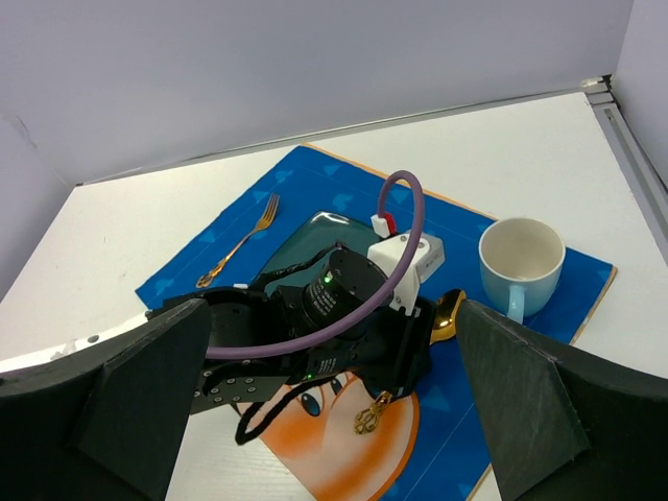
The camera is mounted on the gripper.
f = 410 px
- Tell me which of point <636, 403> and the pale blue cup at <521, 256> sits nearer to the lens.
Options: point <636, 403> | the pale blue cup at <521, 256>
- point <636, 403>
